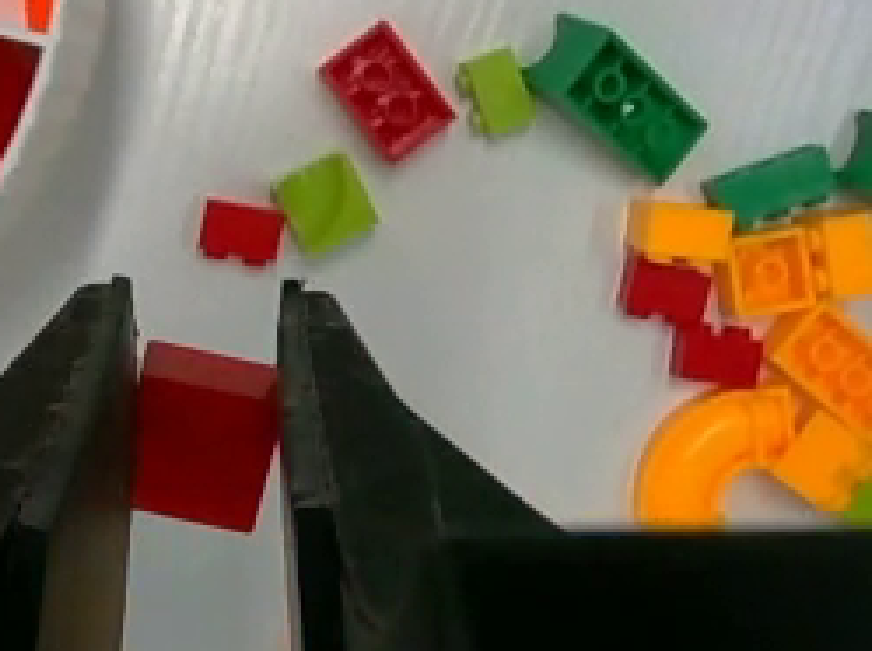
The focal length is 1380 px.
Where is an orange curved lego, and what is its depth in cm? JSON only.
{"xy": [726, 435], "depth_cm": 27.1}
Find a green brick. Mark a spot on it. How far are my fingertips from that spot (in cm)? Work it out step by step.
Where the fingertips would meet: pixel (206, 320), depth ≈ 14.9 cm
Green brick: pixel (586, 75), depth ≈ 26.1 cm
Ahead = object depth - fingertip depth = 26.1 - 14.9 = 11.2 cm
Right of the fingertips ≈ 6.7 cm
Down from the fingertips ≈ -3.3 cm
Straight-line distance = sqrt(ahead^2 + right^2 + down^2) = sqrt(11.2^2 + 6.7^2 + (-3.3)^2) = 13.5 cm
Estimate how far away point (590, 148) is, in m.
0.274
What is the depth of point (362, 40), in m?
0.266
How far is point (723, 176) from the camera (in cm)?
27.3
